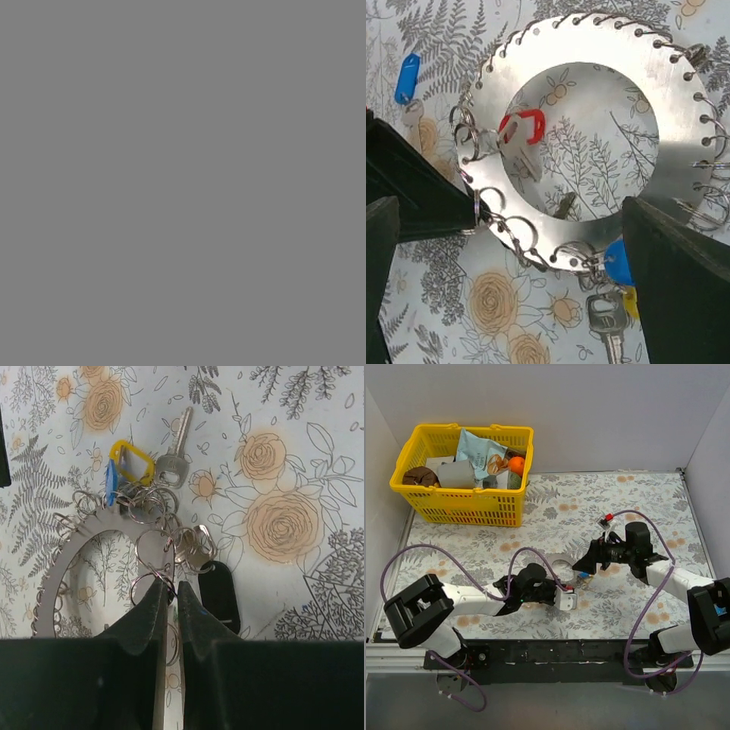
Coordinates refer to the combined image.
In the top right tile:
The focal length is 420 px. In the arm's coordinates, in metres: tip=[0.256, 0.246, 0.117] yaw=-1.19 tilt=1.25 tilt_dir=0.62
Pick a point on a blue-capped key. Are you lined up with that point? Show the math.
Blue-capped key: at (405, 77)
Going straight down, the gripper lands at: (615, 232)
Gap right in the picture ≈ -0.189 m
Gap up in the picture ≈ 0.151 m
Picture right, in the arm's axes = (cos(yaw), sin(yaw)) = (cos(-1.19), sin(-1.19)) = (0.372, -0.928)
Picture up, in the arm's axes = (-sin(yaw), cos(yaw)) = (0.928, 0.372)
Move = gap right × picture right + gap up × picture up = -0.189 × (0.372, -0.928) + 0.151 × (0.928, 0.372) = (0.070, 0.232) m
Goal = tip + move = (0.256, 0.246) + (0.070, 0.232) = (0.326, 0.478) m
Length of the move = √(0.070² + 0.232²) = 0.242 m
Lined up (within 0.02 m)? 0.242 ≥ 0.02, so no
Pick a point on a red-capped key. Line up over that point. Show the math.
Red-capped key: at (521, 128)
Going straight down, the gripper lands at: (615, 232)
Gap right in the picture ≈ -0.059 m
Gap up in the picture ≈ 0.071 m
Picture right, in the arm's axes = (cos(yaw), sin(yaw)) = (cos(-1.19), sin(-1.19)) = (0.372, -0.928)
Picture up, in the arm's axes = (-sin(yaw), cos(yaw)) = (0.928, 0.372)
Move = gap right × picture right + gap up × picture up = -0.059 × (0.372, -0.928) + 0.071 × (0.928, 0.372) = (0.044, 0.081) m
Goal = tip + move = (0.256, 0.246) + (0.044, 0.081) = (0.300, 0.327) m
Length of the move = √(0.044² + 0.081²) = 0.092 m
Lined up already (within 0.02 m)? 0.092 ≥ 0.02, so no
